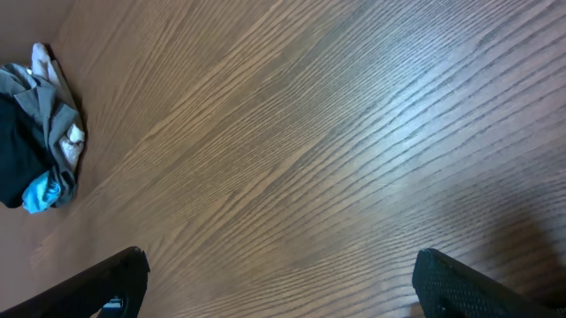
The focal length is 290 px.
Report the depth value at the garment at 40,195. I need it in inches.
Around 22.7 inches.
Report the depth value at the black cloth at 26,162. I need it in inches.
Around 21.3 inches.
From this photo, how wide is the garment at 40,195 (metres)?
About 0.057 metres across.
